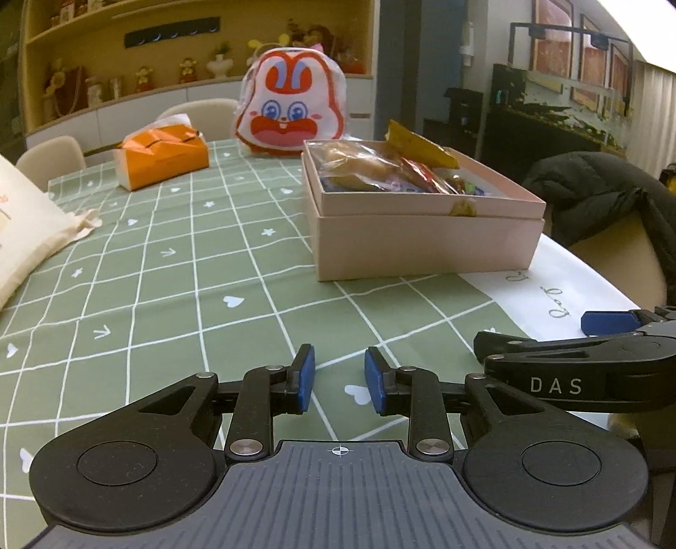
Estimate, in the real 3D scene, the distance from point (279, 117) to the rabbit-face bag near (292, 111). I get 24 millimeters.
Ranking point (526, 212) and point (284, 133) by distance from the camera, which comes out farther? Point (284, 133) is the more distant one.
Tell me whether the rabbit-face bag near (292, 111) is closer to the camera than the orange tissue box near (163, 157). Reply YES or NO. NO
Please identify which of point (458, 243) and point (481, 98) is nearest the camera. Point (458, 243) is the nearer one.
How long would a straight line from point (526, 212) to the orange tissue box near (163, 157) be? About 492 millimeters.
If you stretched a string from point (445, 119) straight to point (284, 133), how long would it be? Estimated: 2156 millimeters.
